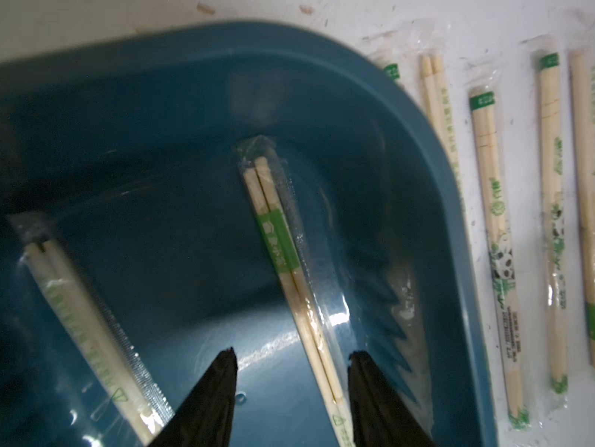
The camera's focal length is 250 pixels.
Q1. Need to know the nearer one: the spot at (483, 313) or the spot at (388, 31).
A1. spot at (388, 31)

